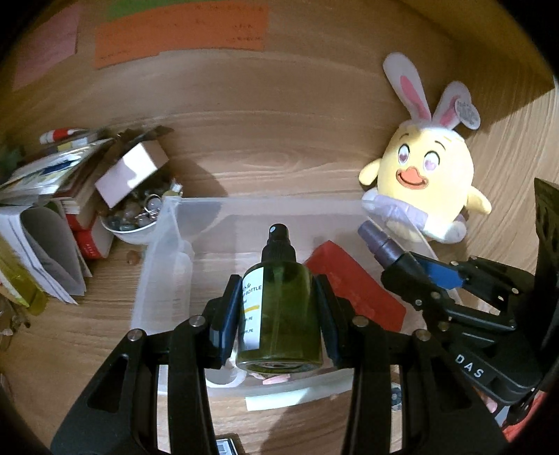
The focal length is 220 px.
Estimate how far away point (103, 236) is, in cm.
18.9
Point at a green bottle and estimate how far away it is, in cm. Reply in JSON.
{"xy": [278, 326], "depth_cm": 8.1}
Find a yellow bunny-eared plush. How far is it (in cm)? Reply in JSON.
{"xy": [426, 166], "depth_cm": 21.8}
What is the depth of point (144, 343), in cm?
6.0
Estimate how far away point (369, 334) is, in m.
0.067
